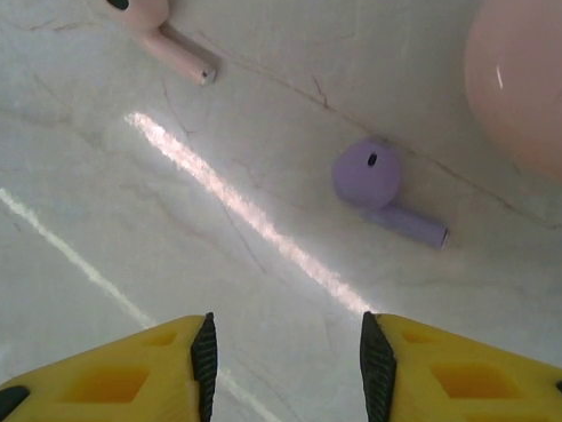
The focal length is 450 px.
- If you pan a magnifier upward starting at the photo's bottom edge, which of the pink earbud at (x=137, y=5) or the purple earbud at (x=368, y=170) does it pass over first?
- The purple earbud
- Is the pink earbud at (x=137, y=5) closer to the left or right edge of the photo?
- Left
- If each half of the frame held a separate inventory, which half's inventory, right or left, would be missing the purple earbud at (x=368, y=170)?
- Left
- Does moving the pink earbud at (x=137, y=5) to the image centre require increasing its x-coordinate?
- Yes
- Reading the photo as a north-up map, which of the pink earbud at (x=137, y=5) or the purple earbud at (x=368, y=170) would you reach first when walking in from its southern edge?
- The purple earbud
